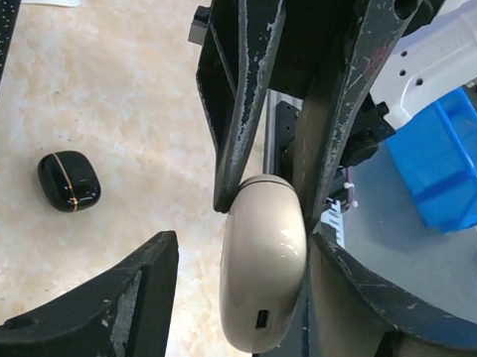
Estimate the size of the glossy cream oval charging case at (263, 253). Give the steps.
Physical size ≈ 5.3 cm
Edge pixels: (252, 353), (273, 175)
Apparent size = √((273 − 252)² + (353 − 175)²) = 179 px
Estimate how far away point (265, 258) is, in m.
0.113
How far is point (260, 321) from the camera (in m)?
0.120
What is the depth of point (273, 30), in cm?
13.3
